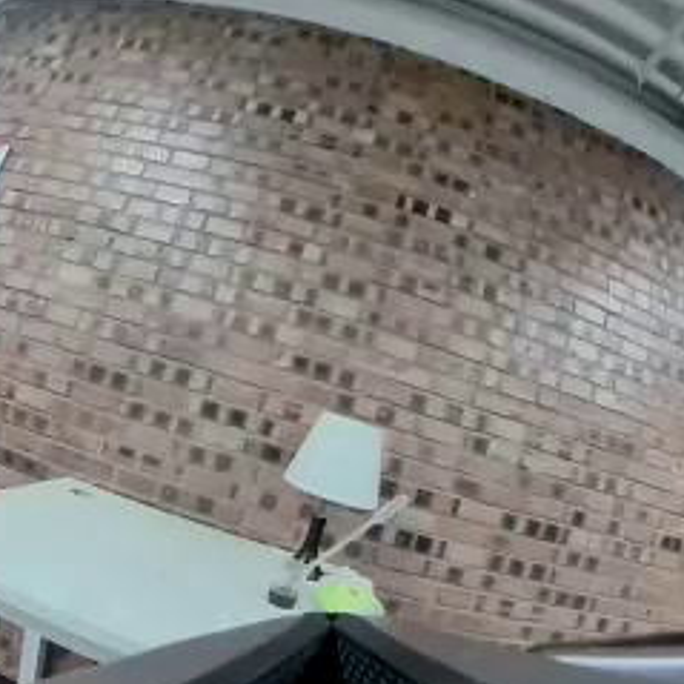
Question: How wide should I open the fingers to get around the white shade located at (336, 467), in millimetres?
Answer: Maybe 173 millimetres.

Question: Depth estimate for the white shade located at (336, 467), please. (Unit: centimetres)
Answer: It's roughly 86.4 centimetres from the lens.

